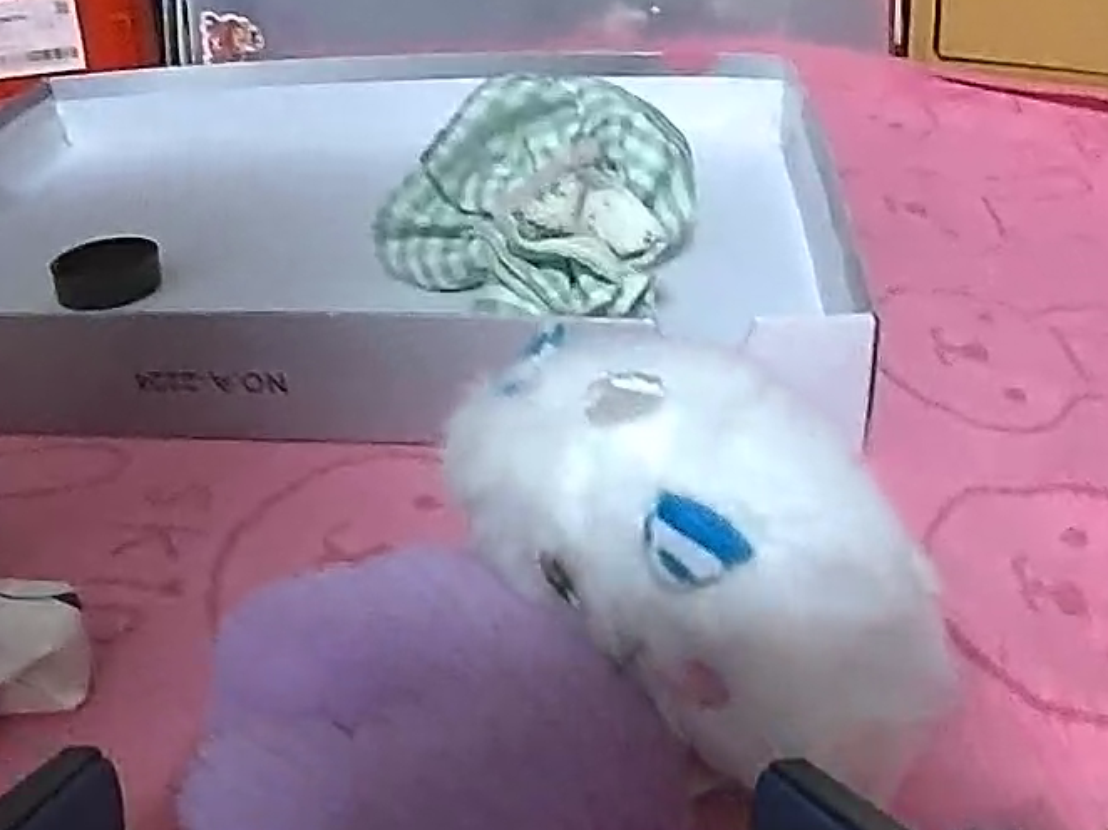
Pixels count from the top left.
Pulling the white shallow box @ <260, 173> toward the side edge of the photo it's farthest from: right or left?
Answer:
right
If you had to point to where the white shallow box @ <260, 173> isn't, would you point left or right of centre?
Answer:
right
